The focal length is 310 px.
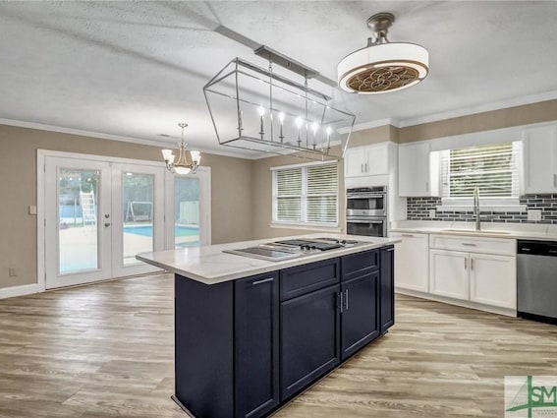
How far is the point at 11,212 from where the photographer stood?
174 inches

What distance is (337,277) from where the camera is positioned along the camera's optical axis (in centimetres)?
232

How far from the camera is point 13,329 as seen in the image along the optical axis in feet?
10.7

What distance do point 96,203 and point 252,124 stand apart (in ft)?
9.23

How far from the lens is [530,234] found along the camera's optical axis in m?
3.24

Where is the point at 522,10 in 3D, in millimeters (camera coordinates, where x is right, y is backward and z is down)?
(1556, -1940, -1266)

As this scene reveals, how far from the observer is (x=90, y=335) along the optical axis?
310cm

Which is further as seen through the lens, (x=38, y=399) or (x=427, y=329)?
(x=427, y=329)

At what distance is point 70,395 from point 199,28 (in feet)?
8.59

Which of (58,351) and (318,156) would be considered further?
(318,156)

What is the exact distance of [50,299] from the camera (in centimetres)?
429

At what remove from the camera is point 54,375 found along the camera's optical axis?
2387 millimetres

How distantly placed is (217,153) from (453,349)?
540cm

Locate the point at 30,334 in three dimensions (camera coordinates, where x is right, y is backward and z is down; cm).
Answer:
(-239, -314, 122)

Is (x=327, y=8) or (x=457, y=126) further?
(x=457, y=126)

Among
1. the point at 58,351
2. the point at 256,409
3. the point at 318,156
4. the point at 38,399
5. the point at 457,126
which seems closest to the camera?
the point at 256,409

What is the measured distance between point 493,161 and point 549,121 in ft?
2.29

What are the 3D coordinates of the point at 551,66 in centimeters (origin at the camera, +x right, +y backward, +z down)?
(247, -274, -129)

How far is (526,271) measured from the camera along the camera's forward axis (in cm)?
322

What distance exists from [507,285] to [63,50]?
187 inches

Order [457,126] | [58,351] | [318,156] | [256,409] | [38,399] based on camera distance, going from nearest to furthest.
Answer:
[256,409], [38,399], [58,351], [457,126], [318,156]

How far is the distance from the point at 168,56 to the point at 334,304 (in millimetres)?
2367

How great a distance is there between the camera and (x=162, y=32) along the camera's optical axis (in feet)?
7.38
